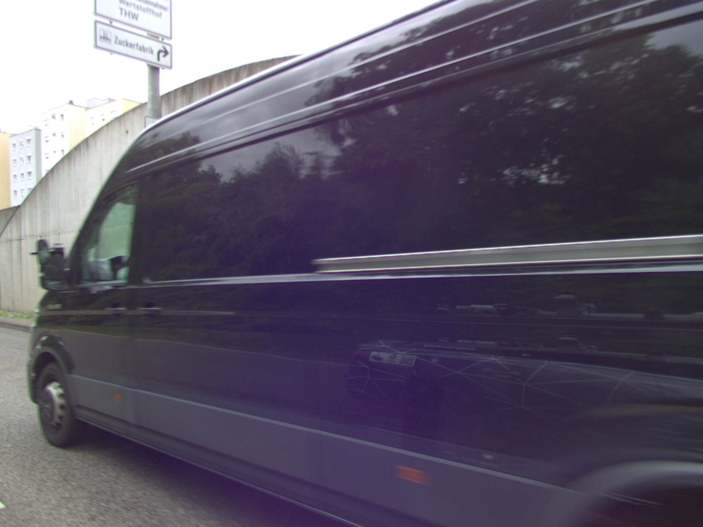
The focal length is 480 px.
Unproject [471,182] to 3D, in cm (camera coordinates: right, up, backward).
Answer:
(45, 30, -188)

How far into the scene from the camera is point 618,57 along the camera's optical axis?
5.29 feet

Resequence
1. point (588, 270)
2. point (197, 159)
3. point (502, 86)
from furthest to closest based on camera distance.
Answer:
point (197, 159), point (502, 86), point (588, 270)

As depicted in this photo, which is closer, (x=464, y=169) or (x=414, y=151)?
(x=464, y=169)

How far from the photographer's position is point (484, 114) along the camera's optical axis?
6.01 ft

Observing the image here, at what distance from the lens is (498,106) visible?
5.80 ft

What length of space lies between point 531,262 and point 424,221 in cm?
41

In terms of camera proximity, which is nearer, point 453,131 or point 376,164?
point 453,131

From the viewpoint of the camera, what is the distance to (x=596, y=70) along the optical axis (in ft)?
5.12

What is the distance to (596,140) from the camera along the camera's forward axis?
1.58 metres

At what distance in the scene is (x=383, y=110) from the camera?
213 cm

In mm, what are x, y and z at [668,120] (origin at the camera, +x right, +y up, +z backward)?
(944, 416, -1542)

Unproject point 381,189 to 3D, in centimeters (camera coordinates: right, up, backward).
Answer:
(12, 31, -207)

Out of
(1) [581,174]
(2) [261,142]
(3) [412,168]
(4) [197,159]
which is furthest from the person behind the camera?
(4) [197,159]

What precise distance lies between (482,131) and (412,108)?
317 millimetres

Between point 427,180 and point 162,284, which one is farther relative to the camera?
point 162,284

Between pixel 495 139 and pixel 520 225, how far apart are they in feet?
1.03

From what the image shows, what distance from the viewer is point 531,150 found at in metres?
1.75

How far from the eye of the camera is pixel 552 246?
1627 mm

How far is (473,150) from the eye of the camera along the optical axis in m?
1.81

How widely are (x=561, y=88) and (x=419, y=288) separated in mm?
814

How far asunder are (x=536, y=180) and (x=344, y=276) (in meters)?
0.82

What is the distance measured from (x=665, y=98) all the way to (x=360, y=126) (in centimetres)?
109
